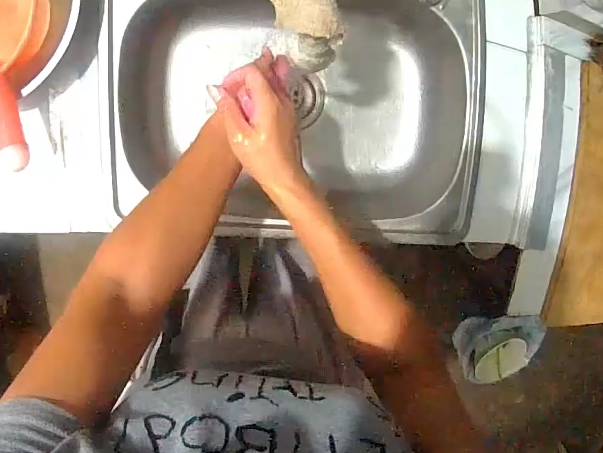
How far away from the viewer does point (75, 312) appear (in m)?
0.276

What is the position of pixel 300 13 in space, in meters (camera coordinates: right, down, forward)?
(0.007, -0.150, 0.276)

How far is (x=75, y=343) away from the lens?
24.8 centimetres

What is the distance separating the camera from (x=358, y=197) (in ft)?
2.344

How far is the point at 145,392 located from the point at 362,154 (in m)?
0.553

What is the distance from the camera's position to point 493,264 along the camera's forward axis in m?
0.644

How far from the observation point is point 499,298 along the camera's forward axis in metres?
0.660

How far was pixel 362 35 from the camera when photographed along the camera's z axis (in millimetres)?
636

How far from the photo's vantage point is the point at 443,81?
2.158ft

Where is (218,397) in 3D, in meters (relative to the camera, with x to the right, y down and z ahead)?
(-0.048, 0.107, 0.246)

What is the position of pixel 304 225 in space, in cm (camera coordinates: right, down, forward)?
(0.2, -0.1, 40.2)

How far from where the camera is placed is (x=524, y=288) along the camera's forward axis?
0.655m

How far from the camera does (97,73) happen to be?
47.7cm
